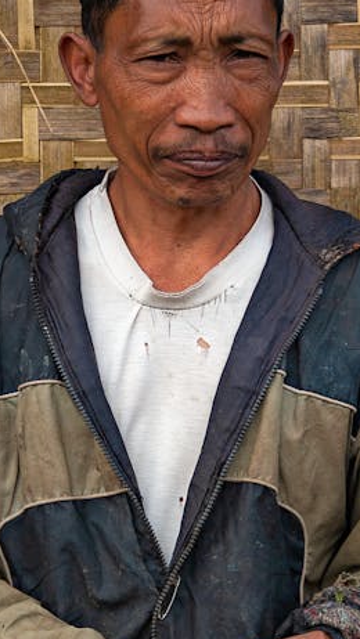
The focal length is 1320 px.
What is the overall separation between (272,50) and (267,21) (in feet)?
0.15

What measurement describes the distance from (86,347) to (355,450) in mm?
445

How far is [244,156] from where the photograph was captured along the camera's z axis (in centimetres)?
203

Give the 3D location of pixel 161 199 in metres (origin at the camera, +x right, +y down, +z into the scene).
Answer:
(-0.03, -0.19, 2.11)

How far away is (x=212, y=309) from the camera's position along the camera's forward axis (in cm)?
211

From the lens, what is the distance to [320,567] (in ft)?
6.82

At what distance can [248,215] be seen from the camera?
2197 millimetres

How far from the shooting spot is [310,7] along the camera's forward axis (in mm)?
2708

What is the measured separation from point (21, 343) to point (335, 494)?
1.78 ft

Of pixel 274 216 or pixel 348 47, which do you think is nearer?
pixel 274 216

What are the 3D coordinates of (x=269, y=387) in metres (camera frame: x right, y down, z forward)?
(0.13, 0.10, 2.00)

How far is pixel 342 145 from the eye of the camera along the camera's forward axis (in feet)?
8.92

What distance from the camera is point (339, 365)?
2.02m

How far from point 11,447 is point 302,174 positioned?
97 centimetres

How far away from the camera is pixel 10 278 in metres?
2.11

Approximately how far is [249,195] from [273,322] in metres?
0.29

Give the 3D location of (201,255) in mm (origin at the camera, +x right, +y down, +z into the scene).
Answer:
(35, -105, 2155)

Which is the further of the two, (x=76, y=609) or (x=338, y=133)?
(x=338, y=133)

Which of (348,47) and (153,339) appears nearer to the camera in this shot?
(153,339)

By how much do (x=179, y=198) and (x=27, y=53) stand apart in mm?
786

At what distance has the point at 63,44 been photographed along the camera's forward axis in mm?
2196
